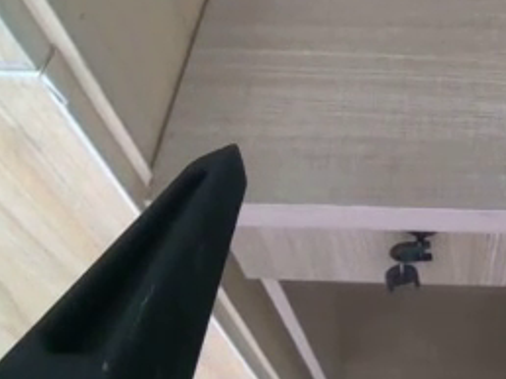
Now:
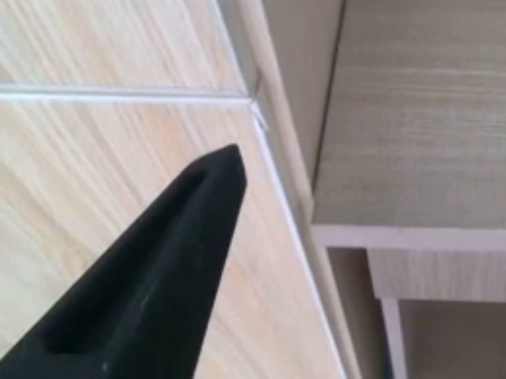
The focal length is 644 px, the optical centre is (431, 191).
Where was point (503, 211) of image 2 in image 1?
[334, 186]
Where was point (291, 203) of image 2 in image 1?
[121, 178]
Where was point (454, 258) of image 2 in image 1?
[304, 235]
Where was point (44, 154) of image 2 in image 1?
out of view
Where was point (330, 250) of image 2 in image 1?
hidden
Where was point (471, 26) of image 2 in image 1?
[332, 9]
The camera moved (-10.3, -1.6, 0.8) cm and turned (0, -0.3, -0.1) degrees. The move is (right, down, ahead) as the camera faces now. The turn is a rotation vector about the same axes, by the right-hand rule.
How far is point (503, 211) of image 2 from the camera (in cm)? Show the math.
Match in image 1: (334, 186)
Lens distortion: small
Corrected for the turn = (334, 186) rotated by (0, 0.3, 0.1) degrees = (337, 186)
Parallax in x = 337 - 503 = -166 px
Pixels from centre = 337 - 431 = -94 px
Depth = (focal length * move right - pixels from centre * move ahead) / parallax = (644 * (-10.3) - (-94) * 0.8) / (-166) = (-6633.2 - (-75.2)) / (-166) = -6558 / (-166) = 39.5 cm
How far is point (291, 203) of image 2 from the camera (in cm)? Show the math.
Match in image 1: (121, 178)
Lens distortion: small
Corrected for the turn = (121, 178) rotated by (0, 0.3, 0.1) degrees = (125, 177)
Parallax in x = 125 - 291 = -166 px
Pixels from centre = 125 - 431 = -306 px
Depth = (focal length * move right - pixels from centre * move ahead) / parallax = (644 * (-10.3) - (-306) * 0.8) / (-166) = (-6633.2 - (-244.8)) / (-166) = -6388.4 / (-166) = 38.5 cm
